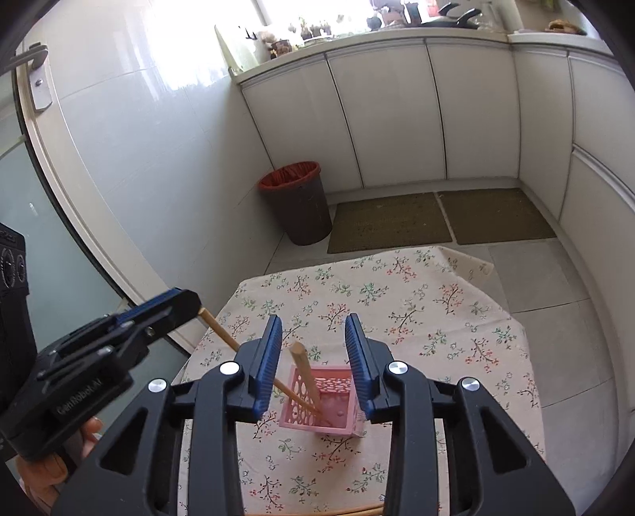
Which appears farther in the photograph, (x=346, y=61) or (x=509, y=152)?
(x=509, y=152)

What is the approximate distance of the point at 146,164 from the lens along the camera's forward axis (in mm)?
477

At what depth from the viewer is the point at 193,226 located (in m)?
0.648

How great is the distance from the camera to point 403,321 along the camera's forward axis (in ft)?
1.194

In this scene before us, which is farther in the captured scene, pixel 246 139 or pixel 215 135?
pixel 246 139

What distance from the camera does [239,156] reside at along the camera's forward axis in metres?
0.865

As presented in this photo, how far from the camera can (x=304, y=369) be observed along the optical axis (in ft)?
0.564

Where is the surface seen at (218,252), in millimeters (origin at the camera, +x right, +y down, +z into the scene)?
(-305, -33, 750)

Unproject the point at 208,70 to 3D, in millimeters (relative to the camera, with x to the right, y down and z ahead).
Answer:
(-398, -729, 650)

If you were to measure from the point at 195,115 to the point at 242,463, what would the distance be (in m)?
0.906

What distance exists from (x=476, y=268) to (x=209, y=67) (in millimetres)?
1091

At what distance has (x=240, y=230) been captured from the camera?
0.864 m

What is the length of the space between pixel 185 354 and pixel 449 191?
3.985ft

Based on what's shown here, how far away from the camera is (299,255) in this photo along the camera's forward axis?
1020 mm

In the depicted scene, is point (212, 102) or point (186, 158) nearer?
point (186, 158)

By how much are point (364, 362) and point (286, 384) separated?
31.3cm

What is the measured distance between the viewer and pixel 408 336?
34.2 centimetres

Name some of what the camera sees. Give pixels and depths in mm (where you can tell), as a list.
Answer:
- pink lattice basket [337,405]: 289 mm
- red liner [291,176]
- wooden chopstick [303,365]: 170 mm
- floral tablecloth [437,309]: 360 mm
